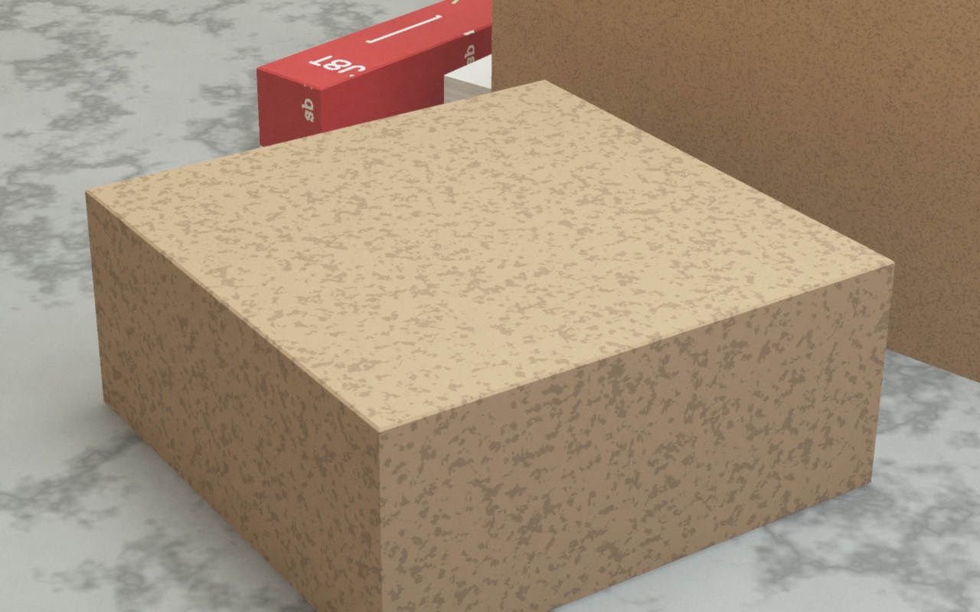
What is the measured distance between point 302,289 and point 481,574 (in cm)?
10.4

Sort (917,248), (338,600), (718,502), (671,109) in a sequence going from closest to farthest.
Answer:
(338,600)
(718,502)
(917,248)
(671,109)

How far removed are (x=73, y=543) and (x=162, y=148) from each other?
323mm

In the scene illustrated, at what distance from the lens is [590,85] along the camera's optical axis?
0.83 m

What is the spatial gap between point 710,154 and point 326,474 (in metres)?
0.27

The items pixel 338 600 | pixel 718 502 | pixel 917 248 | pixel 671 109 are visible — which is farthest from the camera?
pixel 671 109

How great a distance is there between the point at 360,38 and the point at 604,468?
0.39 metres

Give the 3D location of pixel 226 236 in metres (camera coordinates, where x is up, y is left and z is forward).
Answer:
(0.022, 0.085, 0.661)

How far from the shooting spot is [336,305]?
61.9 centimetres

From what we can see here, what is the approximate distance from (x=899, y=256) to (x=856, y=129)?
0.05m

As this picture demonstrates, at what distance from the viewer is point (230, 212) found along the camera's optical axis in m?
0.68

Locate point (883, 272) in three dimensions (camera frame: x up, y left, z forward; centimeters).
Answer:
(1.1, -12.4, 64.9)

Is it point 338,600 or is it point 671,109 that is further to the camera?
point 671,109

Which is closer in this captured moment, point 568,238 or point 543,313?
point 543,313

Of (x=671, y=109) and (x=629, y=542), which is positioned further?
(x=671, y=109)

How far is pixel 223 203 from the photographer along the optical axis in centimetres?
68.5

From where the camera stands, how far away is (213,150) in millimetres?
938

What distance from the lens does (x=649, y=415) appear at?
0.61 m

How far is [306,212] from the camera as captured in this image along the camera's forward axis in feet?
2.23

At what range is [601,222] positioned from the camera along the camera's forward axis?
0.67 m

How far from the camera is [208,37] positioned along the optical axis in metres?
1.07

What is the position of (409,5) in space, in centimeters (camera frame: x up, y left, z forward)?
(16.4, 4.4, 111.9)

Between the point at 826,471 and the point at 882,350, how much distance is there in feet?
0.14
